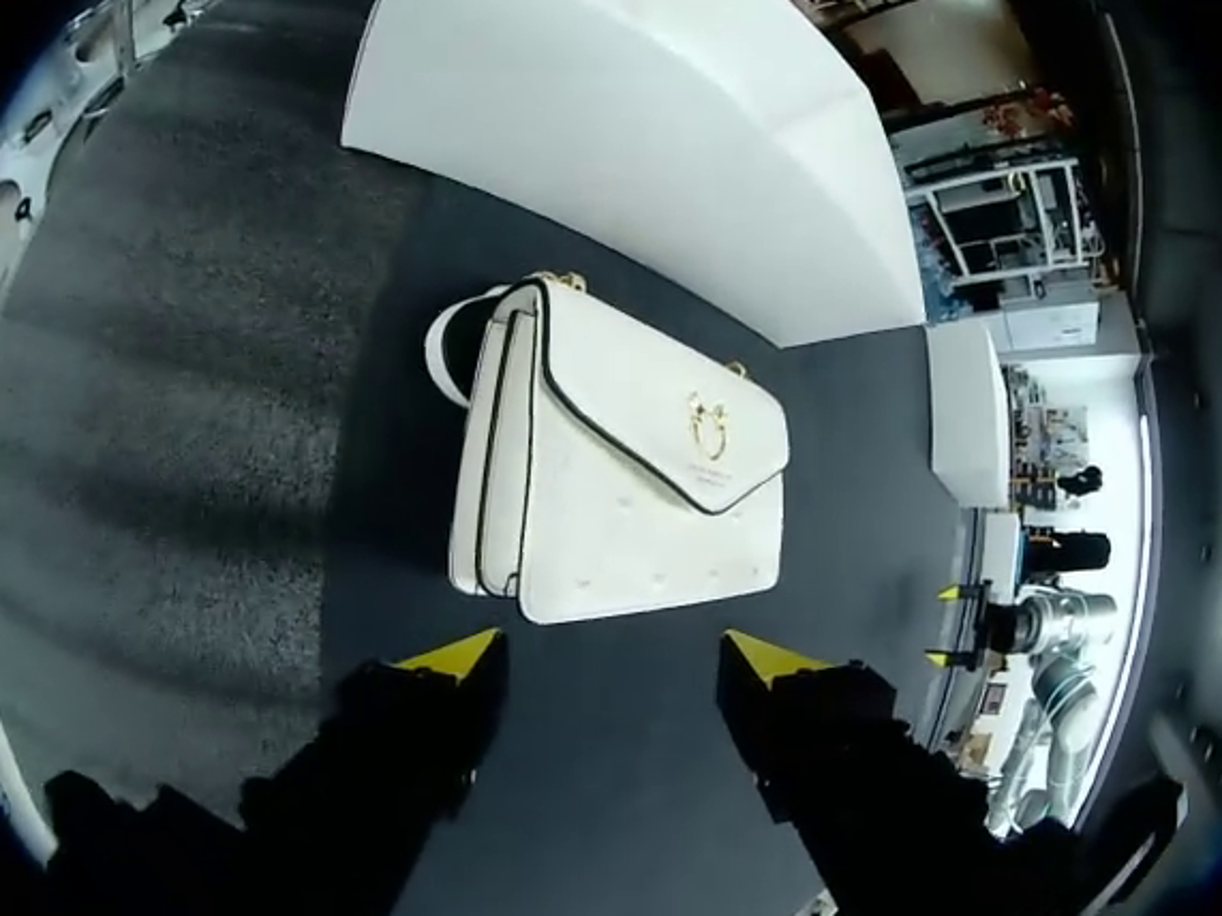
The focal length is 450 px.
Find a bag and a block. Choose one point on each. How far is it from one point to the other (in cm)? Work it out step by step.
Bag: at (623, 474), depth ≈ 18.7 cm
Block: at (632, 123), depth ≈ 15.9 cm
Gap in the image plane ≈ 16.0 cm
Depth gap = 18.7 - 15.9 = 2.8 cm
Straight-line distance = sqrt(gap in the image plane^2 + depth gap^2) = sqrt(16.0^2 + 2.8^2) = 16.2 cm
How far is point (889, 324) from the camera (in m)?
0.28
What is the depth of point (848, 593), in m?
0.48
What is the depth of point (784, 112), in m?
0.16
